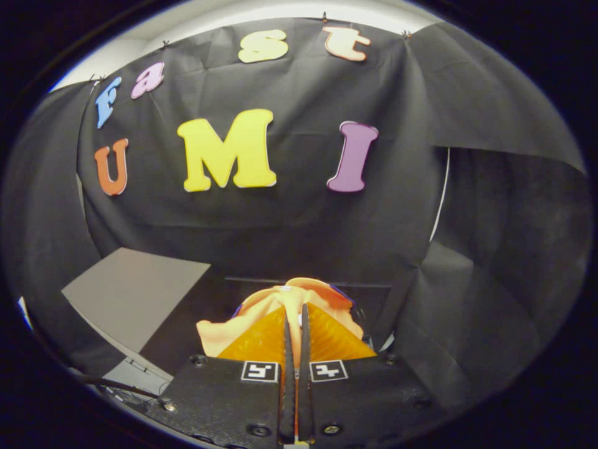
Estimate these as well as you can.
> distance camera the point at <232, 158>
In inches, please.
25.2 in
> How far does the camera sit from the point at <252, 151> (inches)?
24.8 in
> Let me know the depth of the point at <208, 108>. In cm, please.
55.4 cm
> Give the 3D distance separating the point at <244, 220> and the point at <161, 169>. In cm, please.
44.9 cm
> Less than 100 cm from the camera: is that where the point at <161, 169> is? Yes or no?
Yes
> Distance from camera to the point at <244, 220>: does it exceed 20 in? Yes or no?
Yes
